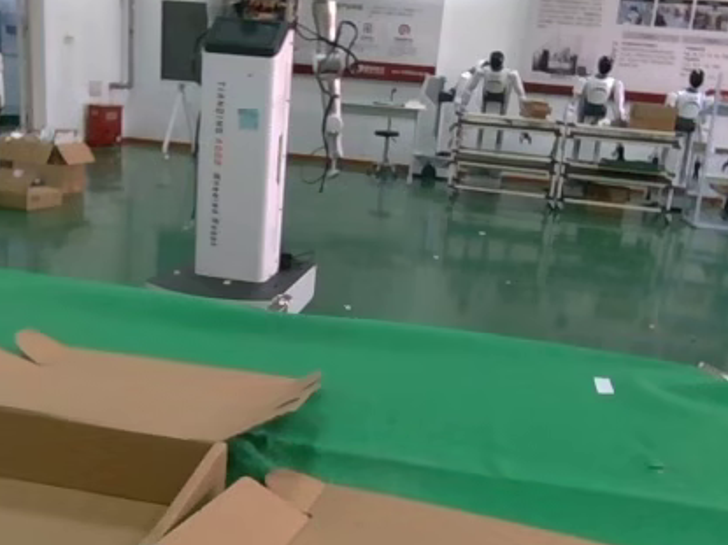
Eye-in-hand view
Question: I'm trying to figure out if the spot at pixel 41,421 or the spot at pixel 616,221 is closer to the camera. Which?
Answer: That's the spot at pixel 41,421.

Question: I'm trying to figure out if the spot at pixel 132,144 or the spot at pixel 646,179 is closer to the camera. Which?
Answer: That's the spot at pixel 646,179.

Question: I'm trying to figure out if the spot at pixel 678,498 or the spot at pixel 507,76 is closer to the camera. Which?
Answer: That's the spot at pixel 678,498.

